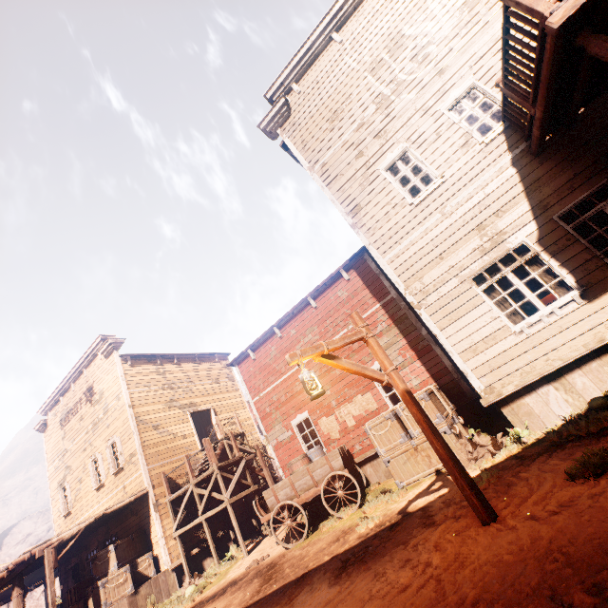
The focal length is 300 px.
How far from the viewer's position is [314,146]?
9.95 meters

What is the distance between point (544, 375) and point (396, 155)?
20.9 feet

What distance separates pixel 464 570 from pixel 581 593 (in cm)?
135

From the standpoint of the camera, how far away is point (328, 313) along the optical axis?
1222cm

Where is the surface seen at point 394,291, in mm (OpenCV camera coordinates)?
(3241, -458, 10859)

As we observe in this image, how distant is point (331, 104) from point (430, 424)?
983 cm

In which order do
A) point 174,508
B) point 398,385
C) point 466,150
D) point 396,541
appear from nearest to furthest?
point 398,385 < point 396,541 < point 466,150 < point 174,508

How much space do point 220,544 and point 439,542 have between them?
14.6 metres

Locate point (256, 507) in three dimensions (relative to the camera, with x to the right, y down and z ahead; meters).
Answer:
(-1.49, 6.46, 9.64)

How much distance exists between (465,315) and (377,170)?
4.67 meters

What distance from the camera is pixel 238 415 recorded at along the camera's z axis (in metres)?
20.5

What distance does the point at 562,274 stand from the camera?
20.1 ft

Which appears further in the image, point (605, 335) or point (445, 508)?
point (605, 335)

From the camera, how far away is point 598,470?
12.0ft

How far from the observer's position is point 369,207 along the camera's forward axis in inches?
340

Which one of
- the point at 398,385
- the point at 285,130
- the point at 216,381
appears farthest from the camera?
the point at 216,381

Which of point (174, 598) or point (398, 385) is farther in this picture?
point (174, 598)

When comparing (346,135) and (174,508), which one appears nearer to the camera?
(346,135)

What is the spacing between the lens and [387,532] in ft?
18.6

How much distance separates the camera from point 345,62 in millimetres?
9703

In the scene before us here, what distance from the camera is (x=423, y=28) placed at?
27.6ft

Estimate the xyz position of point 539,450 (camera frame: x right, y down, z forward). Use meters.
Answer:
(4.12, 2.57, 5.32)

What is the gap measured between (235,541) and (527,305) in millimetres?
19072
